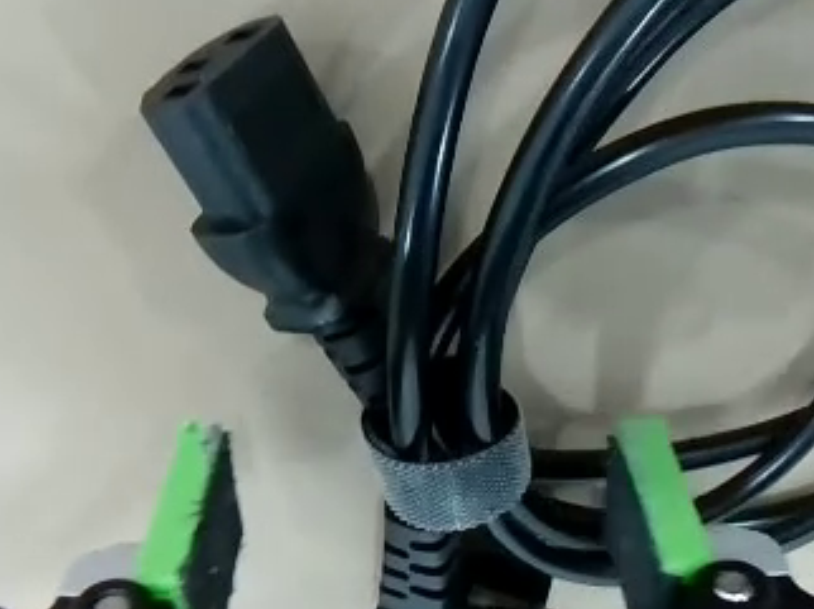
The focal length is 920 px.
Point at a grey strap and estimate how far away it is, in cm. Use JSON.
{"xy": [446, 468], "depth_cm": 12.9}
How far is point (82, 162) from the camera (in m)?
0.136
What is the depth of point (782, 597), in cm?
10.2
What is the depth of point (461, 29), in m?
0.112
